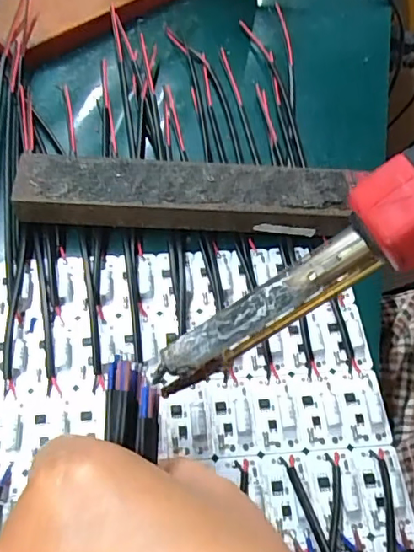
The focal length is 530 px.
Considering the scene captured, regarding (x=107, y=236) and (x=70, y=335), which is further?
(x=107, y=236)

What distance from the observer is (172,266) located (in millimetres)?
271

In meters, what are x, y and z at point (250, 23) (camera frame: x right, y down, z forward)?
(0.031, -0.182, 0.383)

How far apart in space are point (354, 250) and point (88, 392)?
13.2cm

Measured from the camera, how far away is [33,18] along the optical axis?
0.346 metres

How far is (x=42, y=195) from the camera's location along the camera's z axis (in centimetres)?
26.0

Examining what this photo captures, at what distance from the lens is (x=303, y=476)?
225mm

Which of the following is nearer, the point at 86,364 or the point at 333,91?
the point at 86,364

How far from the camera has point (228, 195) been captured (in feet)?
0.883

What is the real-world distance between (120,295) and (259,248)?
77 mm

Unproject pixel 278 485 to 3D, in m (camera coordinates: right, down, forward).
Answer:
(0.030, 0.088, 0.223)

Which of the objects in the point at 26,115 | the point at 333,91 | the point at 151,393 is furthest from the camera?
the point at 333,91

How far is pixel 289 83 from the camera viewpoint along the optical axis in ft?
1.136

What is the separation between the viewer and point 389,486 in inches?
8.70

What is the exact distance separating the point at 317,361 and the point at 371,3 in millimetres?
295

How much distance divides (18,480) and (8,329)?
0.069 metres

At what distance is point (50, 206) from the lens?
261 millimetres

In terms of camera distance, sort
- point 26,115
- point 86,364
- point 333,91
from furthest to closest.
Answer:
point 333,91 → point 26,115 → point 86,364

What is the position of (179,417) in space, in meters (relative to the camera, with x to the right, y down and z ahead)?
(-0.012, 0.063, 0.234)

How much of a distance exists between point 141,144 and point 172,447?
0.585 ft

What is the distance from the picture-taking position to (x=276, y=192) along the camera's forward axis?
0.272 m

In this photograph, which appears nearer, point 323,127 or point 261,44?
point 323,127

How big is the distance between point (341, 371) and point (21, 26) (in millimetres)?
287
